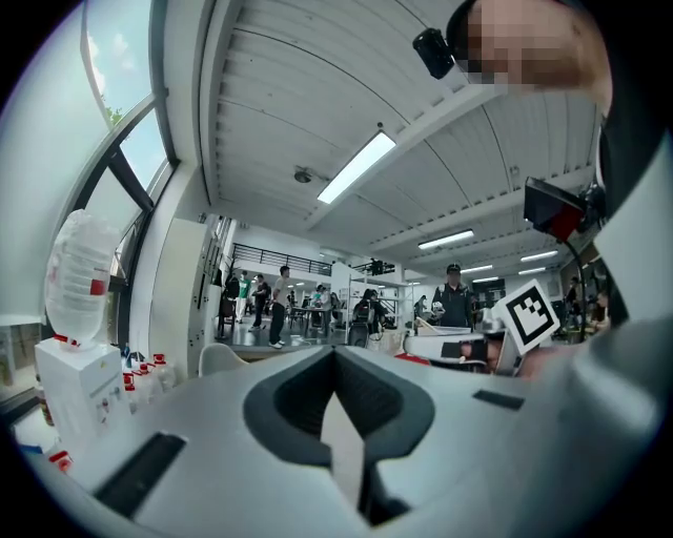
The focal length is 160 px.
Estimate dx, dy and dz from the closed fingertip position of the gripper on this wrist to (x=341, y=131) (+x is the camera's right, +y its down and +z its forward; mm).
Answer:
(28, -1500, 1243)

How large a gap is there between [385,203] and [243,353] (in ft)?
11.27

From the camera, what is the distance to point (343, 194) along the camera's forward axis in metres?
2.11

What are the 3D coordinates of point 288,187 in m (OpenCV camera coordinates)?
(-0.765, -1.285, 2.255)

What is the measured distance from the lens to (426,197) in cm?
224.4

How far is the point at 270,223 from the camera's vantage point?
2912mm

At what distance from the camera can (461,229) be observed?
303.7cm

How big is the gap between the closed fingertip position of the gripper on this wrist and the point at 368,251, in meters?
4.23

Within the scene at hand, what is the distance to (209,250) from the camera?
1618 mm

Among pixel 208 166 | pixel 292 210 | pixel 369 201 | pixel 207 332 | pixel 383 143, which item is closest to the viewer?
pixel 383 143

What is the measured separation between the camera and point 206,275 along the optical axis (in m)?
1.63

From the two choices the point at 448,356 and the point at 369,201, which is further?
the point at 369,201

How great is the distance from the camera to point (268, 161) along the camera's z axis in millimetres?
1732

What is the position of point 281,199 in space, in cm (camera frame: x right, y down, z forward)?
(-98.0, -123.1, 253.9)

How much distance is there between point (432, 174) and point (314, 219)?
207.8 centimetres

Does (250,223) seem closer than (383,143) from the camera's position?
No

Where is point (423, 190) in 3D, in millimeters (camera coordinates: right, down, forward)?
(1314, -1219, 2122)

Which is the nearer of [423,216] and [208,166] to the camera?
[208,166]

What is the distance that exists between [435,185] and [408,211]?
77.2 centimetres

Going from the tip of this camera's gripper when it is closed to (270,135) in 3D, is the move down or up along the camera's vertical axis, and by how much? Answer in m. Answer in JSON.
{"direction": "up", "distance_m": 1.541}

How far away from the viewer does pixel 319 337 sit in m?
3.96

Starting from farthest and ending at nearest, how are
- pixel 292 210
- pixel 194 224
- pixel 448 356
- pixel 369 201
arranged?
pixel 292 210 > pixel 369 201 > pixel 194 224 > pixel 448 356

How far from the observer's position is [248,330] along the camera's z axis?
355.1cm

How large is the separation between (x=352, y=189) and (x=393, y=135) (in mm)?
836

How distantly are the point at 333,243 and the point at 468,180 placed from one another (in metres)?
2.89

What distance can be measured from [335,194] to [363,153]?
68.2cm

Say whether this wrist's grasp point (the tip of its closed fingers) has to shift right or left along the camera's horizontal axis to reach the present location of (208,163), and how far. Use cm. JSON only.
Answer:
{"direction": "left", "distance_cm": 160.9}
